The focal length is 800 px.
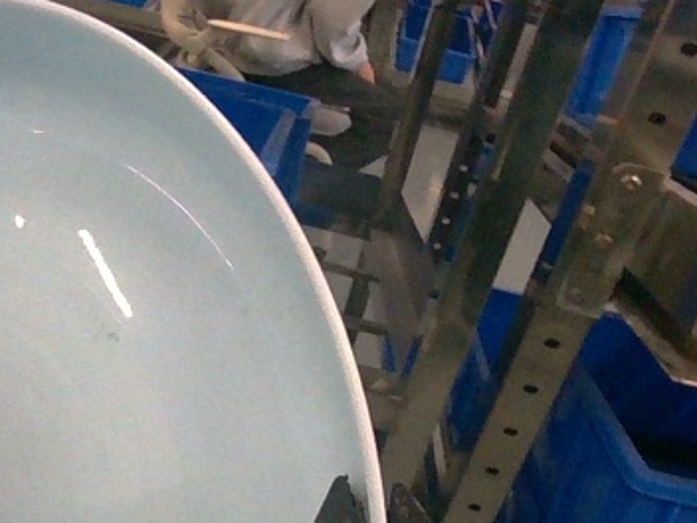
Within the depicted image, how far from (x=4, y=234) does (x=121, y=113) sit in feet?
0.106

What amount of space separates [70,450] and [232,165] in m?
0.053

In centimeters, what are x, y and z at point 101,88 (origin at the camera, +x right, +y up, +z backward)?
(-3.7, 2.6, -12.0)

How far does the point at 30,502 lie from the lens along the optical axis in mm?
118

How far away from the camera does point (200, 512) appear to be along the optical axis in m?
0.112

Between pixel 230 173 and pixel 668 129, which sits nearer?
pixel 230 173

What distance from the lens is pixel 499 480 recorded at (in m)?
0.706

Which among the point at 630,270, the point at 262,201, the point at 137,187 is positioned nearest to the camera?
the point at 262,201

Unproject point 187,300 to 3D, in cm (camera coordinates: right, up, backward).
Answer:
(-2.4, -0.6, -11.8)

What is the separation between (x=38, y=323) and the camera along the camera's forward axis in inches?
5.01

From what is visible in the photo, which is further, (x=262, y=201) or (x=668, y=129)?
(x=668, y=129)

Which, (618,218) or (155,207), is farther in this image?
(618,218)

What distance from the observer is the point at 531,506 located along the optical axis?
84.6cm

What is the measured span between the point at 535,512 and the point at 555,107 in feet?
1.425

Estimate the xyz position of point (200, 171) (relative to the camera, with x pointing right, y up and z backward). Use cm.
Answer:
(-2.1, 1.3, -11.3)

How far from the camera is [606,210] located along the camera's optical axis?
610 mm

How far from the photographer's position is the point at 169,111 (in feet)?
0.368

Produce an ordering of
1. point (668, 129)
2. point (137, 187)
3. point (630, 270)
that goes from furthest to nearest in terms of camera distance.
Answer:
point (630, 270)
point (668, 129)
point (137, 187)

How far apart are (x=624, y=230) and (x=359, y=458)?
0.572 m

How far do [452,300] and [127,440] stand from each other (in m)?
0.603

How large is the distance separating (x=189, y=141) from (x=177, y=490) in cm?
5.1

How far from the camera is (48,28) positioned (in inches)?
4.67

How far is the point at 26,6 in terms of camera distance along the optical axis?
0.386 ft
